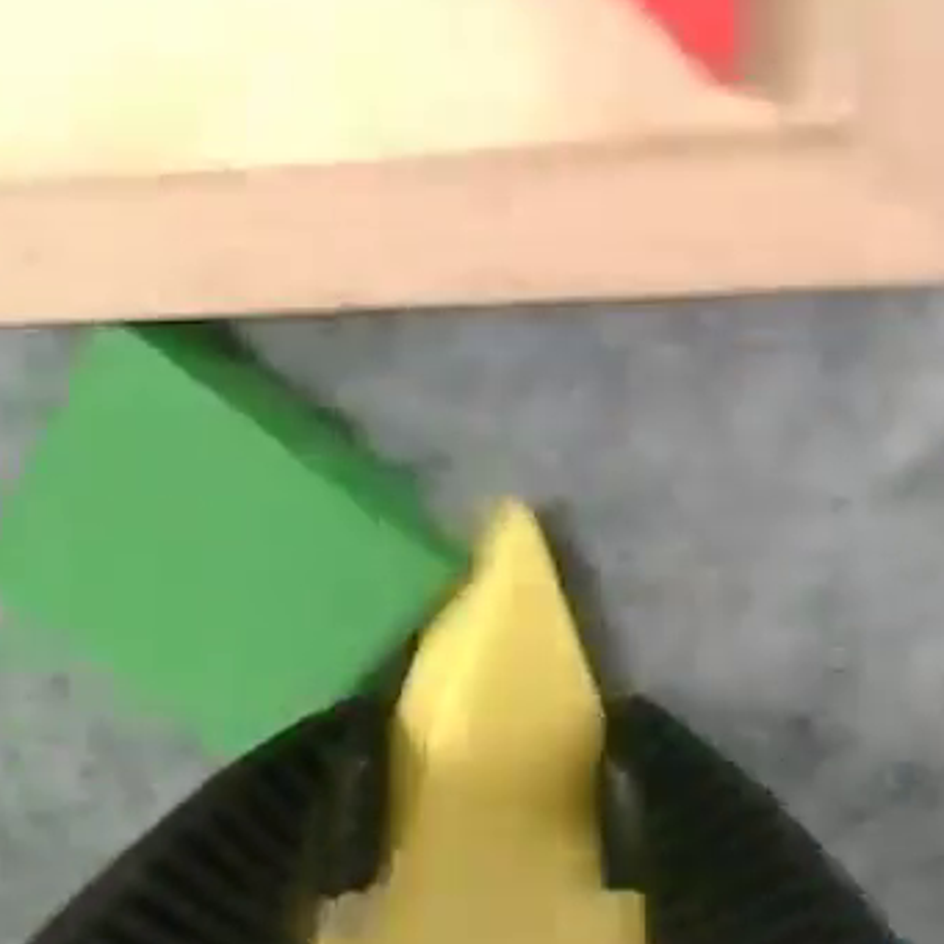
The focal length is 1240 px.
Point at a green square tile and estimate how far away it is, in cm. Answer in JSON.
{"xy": [195, 571], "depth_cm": 11.9}
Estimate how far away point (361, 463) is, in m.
0.117
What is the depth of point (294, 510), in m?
0.114
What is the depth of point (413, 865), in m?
0.117
